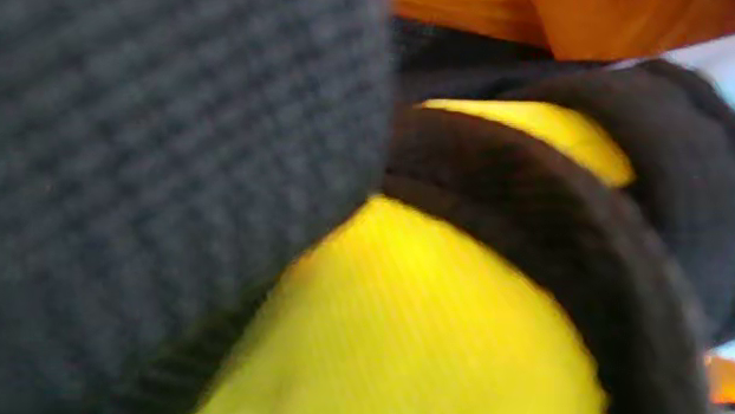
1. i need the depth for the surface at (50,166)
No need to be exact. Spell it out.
Five centimetres
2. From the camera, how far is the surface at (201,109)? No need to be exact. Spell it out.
Five centimetres
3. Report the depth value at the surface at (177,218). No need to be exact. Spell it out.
Five centimetres
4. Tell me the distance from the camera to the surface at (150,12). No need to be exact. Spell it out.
Five centimetres
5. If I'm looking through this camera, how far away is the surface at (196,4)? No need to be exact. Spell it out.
Five centimetres
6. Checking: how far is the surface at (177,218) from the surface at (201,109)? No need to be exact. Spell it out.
One centimetre
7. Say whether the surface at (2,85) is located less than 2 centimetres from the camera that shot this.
No
